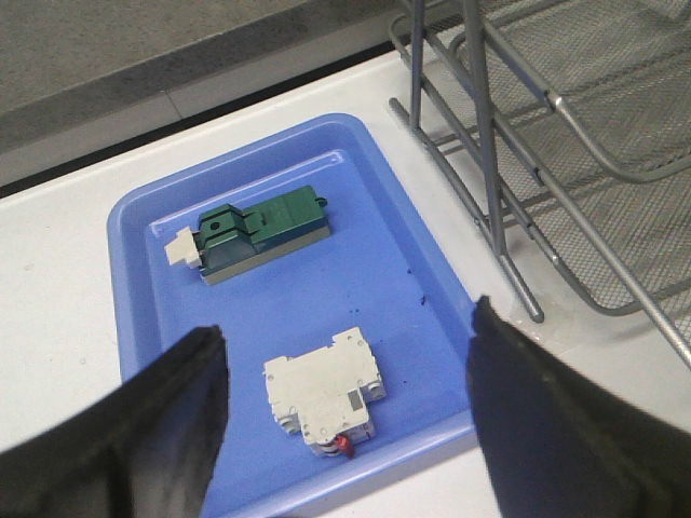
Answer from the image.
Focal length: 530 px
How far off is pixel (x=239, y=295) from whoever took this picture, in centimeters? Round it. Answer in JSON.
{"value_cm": 46}
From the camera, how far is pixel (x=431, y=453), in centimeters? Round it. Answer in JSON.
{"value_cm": 36}
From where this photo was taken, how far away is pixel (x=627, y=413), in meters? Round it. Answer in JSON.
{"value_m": 0.08}
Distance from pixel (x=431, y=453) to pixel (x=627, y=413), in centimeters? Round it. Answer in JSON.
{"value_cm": 31}
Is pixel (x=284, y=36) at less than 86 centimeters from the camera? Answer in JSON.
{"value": true}
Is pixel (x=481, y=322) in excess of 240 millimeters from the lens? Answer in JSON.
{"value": false}
